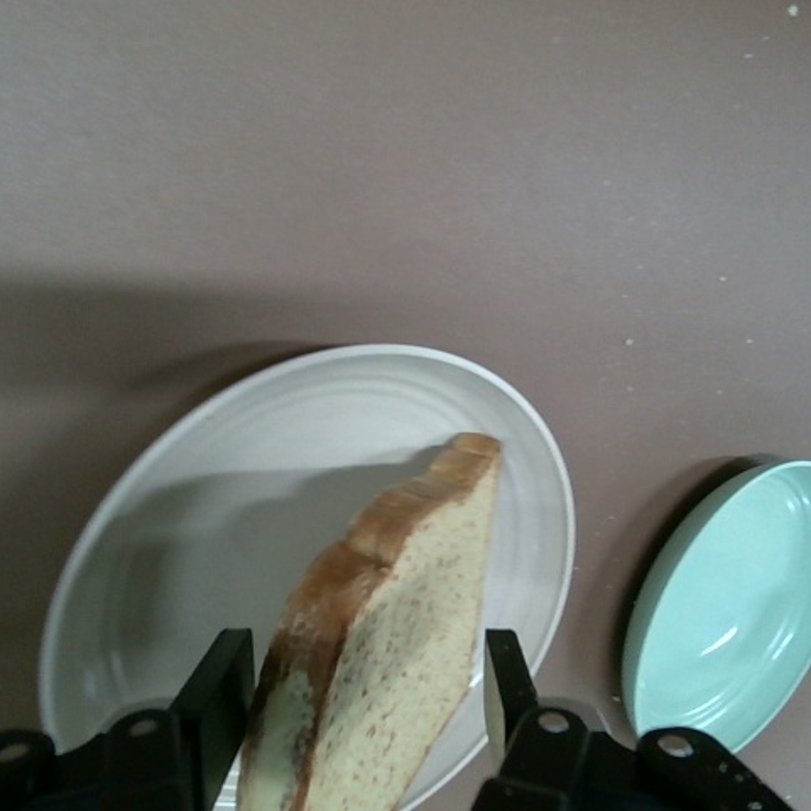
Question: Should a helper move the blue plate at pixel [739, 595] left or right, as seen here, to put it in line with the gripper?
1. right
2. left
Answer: 2. left

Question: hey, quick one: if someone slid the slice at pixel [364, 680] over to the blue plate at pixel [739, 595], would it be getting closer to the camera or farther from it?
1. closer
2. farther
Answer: 2. farther

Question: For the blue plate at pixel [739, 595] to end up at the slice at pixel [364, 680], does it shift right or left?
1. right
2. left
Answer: 2. left

